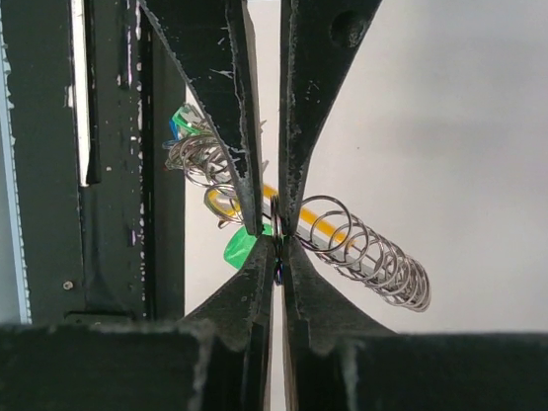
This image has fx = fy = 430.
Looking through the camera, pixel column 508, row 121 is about 40.0 cm away.
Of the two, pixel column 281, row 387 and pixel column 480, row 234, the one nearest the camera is pixel column 281, row 387.
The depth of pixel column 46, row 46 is 37.3 cm.
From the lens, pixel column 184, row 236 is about 43.2 cm away.
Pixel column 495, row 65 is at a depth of 38.5 cm.
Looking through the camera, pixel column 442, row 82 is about 38.9 cm away.
